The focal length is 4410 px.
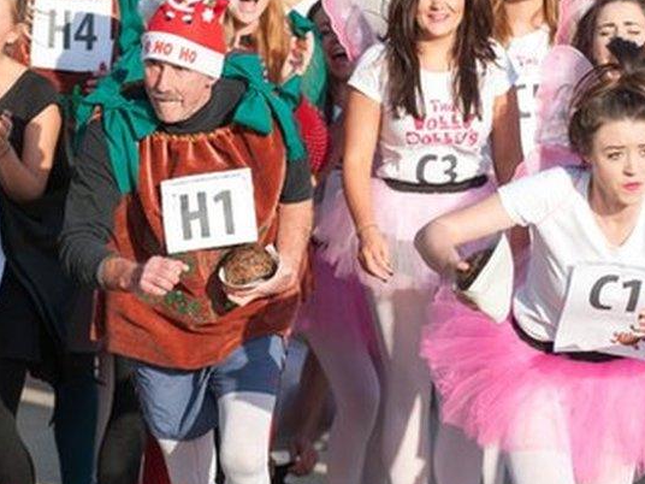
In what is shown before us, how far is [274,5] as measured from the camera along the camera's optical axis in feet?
45.6

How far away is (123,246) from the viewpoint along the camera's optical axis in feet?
40.0

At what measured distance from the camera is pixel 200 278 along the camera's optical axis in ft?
39.6

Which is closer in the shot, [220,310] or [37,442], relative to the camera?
[220,310]

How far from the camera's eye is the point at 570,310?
11.8m

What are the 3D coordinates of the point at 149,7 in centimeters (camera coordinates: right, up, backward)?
(-54, 73, -1378)

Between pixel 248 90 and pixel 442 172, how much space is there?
1123 mm

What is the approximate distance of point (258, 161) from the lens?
1212 centimetres

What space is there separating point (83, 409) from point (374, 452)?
135 cm

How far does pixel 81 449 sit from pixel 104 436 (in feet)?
1.02

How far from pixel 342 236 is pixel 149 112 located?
5.31 ft

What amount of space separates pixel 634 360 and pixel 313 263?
2137 millimetres

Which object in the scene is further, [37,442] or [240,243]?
[37,442]

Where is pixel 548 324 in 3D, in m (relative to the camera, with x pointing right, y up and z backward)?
(0.61, -0.22, -12.01)

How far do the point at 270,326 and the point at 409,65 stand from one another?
4.20 ft

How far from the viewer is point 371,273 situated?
13.0m

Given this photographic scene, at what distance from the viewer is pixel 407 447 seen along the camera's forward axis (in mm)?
13430

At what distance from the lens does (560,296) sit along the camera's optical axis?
468 inches

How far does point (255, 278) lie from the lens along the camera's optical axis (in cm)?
1168

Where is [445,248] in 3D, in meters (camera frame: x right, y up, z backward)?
(0.33, -0.02, -11.69)
